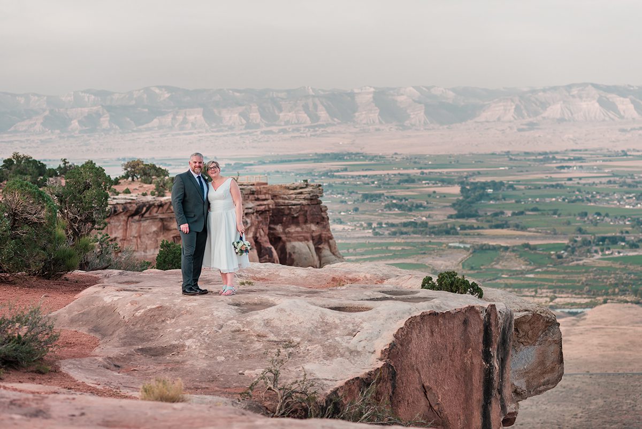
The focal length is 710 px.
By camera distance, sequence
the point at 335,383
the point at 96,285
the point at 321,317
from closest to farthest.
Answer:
1. the point at 335,383
2. the point at 321,317
3. the point at 96,285

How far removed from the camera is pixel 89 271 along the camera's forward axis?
19.2 m

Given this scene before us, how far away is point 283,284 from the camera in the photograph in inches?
662

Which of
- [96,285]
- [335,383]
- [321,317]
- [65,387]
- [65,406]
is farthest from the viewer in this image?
[96,285]

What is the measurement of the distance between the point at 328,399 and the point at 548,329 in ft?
49.8

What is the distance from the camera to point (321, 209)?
5656 centimetres

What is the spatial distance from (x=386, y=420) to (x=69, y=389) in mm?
4458

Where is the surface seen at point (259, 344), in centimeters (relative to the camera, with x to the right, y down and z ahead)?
(-98, 207, 1129)

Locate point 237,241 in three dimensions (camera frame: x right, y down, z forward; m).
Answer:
(-1.61, 0.53, 13.70)

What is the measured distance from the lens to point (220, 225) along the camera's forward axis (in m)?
13.6

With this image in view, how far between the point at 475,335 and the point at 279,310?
14.2 feet

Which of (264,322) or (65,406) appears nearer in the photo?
(65,406)

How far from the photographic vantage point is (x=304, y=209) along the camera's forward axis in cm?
5541

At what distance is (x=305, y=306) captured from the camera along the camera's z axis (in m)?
12.4

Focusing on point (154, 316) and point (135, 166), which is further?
point (135, 166)

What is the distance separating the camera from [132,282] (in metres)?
16.4

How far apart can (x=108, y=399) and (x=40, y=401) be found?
64cm

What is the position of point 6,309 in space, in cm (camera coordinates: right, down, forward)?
(-564, 171, 1269)

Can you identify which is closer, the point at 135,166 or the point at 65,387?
the point at 65,387

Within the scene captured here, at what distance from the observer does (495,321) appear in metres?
14.7

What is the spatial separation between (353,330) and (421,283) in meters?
8.81

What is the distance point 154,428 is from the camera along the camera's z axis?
6195mm

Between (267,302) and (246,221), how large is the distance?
35378mm
